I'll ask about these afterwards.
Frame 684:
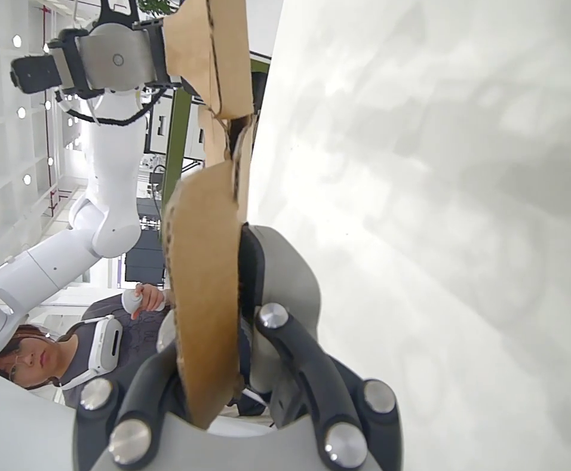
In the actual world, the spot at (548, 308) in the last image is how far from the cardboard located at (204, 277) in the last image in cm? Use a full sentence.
The actual distance between the spot at (548, 308) in the last image and the cardboard located at (204, 277) in the last image is close to 21.5 centimeters.

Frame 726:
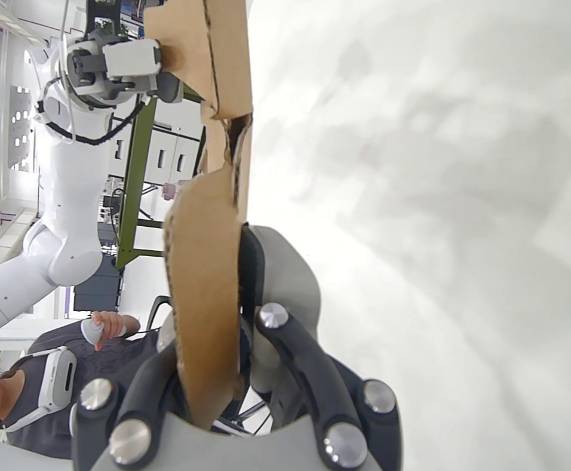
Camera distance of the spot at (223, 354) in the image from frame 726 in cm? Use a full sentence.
The scene depth at the spot at (223, 354) in the image from frame 726 is 8.5 centimeters.

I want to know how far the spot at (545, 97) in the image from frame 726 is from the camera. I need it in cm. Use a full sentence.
The scene depth at the spot at (545, 97) in the image from frame 726 is 19.4 centimeters.

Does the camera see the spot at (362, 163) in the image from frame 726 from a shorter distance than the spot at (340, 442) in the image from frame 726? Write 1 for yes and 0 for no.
0

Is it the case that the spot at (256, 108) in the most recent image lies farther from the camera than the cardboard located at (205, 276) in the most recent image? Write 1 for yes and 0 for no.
1

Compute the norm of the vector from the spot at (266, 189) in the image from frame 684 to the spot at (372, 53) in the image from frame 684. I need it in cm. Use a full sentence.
The spot at (372, 53) in the image from frame 684 lies at a distance from the spot at (266, 189) in the image from frame 684 of about 32.8 centimeters.

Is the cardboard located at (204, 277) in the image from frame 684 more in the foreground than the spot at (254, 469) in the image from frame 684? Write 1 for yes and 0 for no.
0

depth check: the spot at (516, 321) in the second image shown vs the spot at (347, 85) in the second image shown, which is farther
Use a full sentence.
Given the spot at (516, 321) in the second image shown and the spot at (347, 85) in the second image shown, the farther one from the lens is the spot at (347, 85) in the second image shown.

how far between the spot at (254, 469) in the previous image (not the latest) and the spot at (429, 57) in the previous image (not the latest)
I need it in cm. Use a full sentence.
The spot at (254, 469) in the previous image (not the latest) and the spot at (429, 57) in the previous image (not the latest) are 33.1 centimeters apart.

